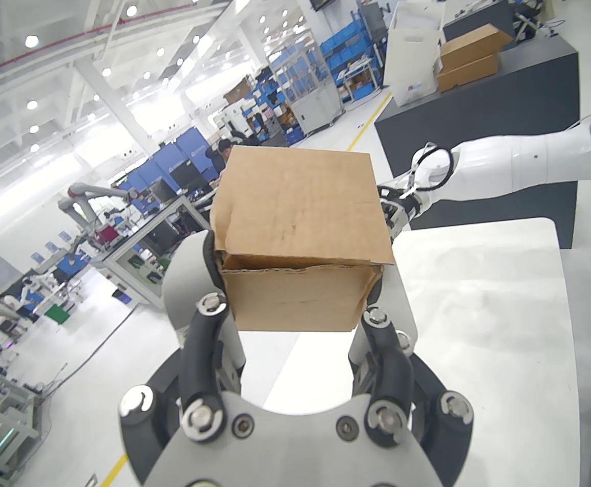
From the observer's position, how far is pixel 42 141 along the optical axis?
6.028m

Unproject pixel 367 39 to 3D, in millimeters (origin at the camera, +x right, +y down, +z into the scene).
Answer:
(1792, -5112, 6104)

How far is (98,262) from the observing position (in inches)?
104.38

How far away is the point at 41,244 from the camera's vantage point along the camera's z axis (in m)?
5.835

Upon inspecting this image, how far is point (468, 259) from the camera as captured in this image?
62.5cm

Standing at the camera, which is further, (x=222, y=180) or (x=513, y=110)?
(x=513, y=110)

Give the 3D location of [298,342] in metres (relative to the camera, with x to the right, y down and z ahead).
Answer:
(0.010, 0.296, 0.714)

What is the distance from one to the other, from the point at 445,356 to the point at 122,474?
7.218 ft

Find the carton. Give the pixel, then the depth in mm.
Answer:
[302, 239], 105 mm

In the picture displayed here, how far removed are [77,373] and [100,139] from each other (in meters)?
6.500

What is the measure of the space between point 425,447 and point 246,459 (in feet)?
0.172

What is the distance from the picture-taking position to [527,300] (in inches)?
18.79

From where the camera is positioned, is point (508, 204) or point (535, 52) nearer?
point (535, 52)

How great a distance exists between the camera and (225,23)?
7125 millimetres

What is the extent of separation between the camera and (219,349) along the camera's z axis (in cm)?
8.2

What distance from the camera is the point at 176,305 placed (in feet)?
0.295

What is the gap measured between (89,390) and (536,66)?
4.221 m
